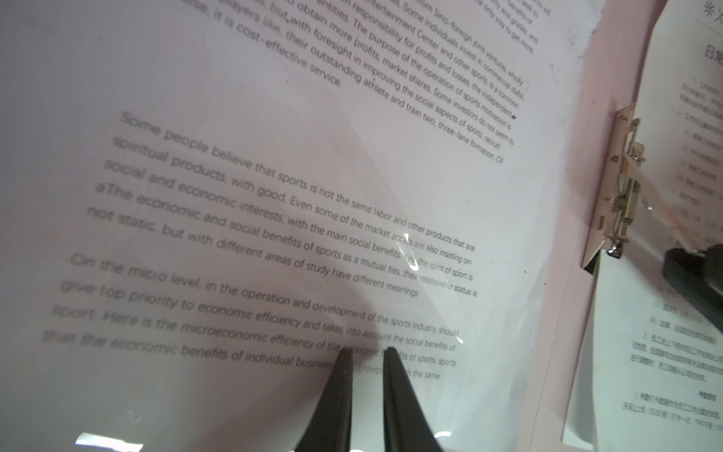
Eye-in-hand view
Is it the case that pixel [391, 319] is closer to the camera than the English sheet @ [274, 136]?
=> No.
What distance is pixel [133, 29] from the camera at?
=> 7.5 centimetres.
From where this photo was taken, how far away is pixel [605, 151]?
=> 16.1 centimetres.
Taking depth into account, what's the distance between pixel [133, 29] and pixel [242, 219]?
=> 6.0 centimetres.
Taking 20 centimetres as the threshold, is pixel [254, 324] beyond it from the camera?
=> No.
